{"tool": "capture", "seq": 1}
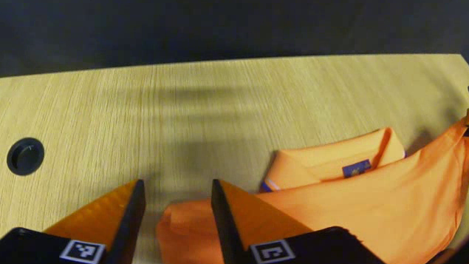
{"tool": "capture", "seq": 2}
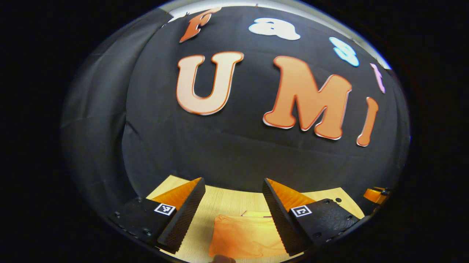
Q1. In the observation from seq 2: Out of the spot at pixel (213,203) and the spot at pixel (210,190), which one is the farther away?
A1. spot at pixel (210,190)

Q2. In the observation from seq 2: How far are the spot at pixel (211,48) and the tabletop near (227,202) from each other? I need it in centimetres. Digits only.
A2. 78

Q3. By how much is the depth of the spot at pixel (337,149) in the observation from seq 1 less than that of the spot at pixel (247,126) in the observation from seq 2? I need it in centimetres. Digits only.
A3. 14

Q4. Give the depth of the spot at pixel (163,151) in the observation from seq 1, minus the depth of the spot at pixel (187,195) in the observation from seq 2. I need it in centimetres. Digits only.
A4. 15

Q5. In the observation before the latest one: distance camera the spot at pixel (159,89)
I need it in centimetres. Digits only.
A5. 29

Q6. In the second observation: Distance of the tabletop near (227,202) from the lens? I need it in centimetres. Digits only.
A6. 46

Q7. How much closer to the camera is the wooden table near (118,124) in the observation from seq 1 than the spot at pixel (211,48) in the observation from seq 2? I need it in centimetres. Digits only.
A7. 10

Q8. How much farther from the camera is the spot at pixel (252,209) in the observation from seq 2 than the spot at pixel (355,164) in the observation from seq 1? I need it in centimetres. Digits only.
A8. 17

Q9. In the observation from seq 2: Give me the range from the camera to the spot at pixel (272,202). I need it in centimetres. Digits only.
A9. 10

